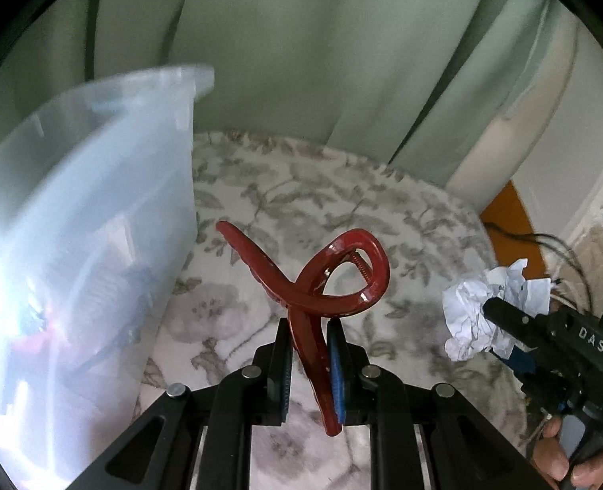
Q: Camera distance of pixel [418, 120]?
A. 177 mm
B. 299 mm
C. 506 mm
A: B
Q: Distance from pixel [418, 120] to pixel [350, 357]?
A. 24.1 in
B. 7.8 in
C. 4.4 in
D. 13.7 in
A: D
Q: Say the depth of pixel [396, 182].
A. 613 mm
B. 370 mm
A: B
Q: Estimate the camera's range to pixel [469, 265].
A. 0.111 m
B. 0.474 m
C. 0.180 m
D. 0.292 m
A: D
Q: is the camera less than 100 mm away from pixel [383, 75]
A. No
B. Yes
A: A
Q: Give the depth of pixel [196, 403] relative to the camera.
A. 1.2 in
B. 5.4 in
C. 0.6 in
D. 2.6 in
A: D
